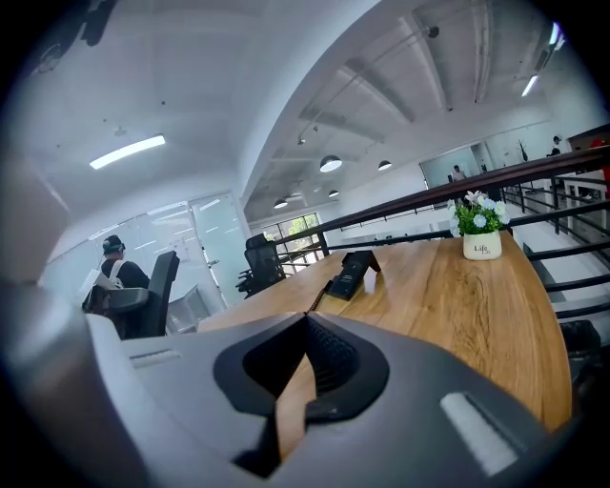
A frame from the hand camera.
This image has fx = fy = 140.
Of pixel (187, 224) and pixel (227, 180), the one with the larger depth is pixel (227, 180).
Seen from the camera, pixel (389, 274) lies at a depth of 0.46 meters.
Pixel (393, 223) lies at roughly 5.10 meters from the camera.
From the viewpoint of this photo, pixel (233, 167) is 3.03 meters away.
